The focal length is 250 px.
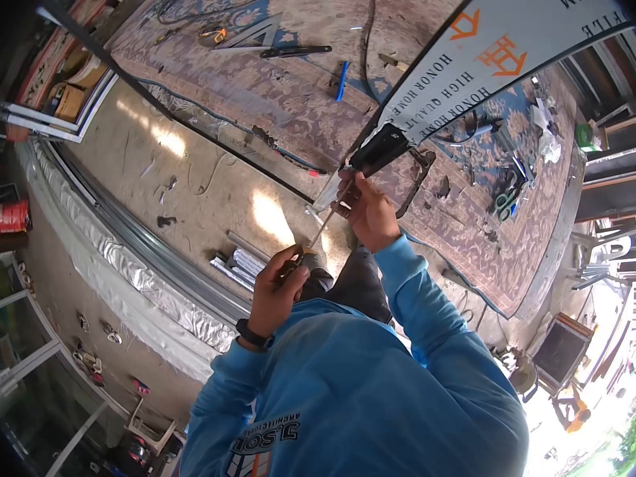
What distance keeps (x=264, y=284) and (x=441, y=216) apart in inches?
19.12

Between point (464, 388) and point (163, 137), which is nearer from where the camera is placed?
point (464, 388)

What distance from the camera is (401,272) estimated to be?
0.38 metres

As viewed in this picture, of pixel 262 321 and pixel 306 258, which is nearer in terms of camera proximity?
pixel 262 321

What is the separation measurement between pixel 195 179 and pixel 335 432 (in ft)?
4.68

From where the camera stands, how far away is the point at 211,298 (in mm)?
1339

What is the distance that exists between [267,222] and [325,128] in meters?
0.84

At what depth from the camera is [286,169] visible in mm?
1287

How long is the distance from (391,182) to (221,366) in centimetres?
54.2

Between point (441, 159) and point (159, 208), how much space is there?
148.0 cm

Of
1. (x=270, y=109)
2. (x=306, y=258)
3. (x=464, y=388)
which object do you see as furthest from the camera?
(x=270, y=109)

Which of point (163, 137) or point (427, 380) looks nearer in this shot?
point (427, 380)

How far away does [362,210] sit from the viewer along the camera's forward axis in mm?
435

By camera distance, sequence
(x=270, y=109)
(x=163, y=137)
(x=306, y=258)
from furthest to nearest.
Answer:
(x=163, y=137) > (x=270, y=109) > (x=306, y=258)

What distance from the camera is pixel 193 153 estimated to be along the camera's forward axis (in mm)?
1255

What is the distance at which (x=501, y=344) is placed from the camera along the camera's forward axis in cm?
148.3

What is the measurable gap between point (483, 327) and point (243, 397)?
181.8 centimetres

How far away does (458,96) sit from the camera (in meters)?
0.14

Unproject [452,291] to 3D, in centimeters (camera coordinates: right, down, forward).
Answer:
(90.5, 35.3, 144.3)

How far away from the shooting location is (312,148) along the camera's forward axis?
1.850ft

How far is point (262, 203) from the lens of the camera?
131.3 centimetres

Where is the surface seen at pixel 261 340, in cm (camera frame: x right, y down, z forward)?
(-9.1, 16.2, 35.9)

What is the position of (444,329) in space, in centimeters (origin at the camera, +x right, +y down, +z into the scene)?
(20.9, 15.1, 34.8)
